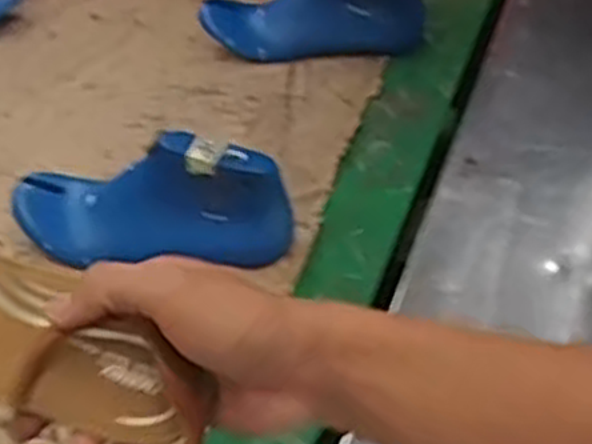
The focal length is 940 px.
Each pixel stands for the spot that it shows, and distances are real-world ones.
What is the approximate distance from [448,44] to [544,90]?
0.115 metres

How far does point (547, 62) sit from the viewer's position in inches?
36.20

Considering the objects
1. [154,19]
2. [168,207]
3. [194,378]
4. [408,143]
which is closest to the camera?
[194,378]

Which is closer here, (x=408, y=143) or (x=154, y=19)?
(x=408, y=143)

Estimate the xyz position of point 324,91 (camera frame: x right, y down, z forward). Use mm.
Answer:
(27, -124, 892)

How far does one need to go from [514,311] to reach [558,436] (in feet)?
0.918

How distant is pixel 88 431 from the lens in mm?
433

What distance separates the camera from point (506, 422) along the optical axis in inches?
15.53

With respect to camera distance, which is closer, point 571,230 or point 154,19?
point 571,230

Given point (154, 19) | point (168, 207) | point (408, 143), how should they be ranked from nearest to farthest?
point (168, 207)
point (408, 143)
point (154, 19)

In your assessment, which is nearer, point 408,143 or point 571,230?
point 571,230

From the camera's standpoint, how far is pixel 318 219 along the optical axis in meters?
0.727

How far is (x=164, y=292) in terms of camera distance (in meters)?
0.405

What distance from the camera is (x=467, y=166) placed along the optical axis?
2.513 ft

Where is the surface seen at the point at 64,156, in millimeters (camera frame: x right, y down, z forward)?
(-216, -61, 867)

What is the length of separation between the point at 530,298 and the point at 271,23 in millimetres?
431

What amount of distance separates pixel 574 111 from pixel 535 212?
175 millimetres

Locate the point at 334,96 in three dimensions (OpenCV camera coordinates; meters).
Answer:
(0.035, -0.117, 0.881)

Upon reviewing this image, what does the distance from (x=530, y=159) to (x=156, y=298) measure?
46.4cm

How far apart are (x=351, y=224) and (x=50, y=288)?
0.328 m

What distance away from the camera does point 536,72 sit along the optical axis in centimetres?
90.5

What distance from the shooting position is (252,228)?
68.9cm

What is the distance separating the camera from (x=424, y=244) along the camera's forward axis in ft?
2.321
